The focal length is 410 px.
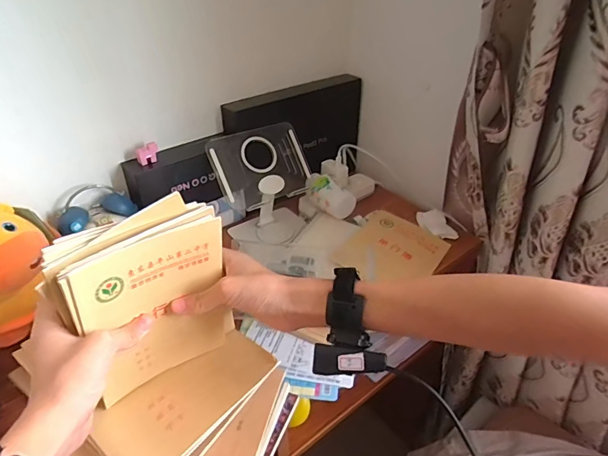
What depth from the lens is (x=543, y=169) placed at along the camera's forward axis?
0.565 meters

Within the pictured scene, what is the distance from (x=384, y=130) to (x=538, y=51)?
1.449 feet

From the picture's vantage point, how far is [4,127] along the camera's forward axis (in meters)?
0.885

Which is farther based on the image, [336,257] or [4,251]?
[336,257]

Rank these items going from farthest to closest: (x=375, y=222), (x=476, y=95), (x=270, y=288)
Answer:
(x=375, y=222), (x=476, y=95), (x=270, y=288)

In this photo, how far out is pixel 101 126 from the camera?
37.70 inches

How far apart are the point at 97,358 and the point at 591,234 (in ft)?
1.912

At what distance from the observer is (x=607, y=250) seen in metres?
0.527

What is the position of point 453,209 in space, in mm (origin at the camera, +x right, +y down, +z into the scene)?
(285, -36, 786)

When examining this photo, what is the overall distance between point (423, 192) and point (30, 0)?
0.927 m

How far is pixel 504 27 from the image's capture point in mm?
630

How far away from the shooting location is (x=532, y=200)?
59.7cm

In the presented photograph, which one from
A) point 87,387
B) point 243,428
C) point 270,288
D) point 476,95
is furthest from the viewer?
point 476,95

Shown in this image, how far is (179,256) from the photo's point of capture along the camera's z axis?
40.0cm

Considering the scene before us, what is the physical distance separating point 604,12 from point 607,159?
6.44 inches

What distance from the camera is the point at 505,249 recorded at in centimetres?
66.2

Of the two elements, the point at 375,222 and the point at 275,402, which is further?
the point at 375,222

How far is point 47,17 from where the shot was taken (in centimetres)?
87.8

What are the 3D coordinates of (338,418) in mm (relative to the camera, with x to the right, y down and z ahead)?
(61, 338, 732)

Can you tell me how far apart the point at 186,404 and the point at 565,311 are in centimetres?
37.3

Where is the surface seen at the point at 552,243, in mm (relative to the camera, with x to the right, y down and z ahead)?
(347, 22, 576)

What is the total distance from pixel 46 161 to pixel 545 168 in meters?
0.981

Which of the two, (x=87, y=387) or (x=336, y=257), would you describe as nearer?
(x=87, y=387)
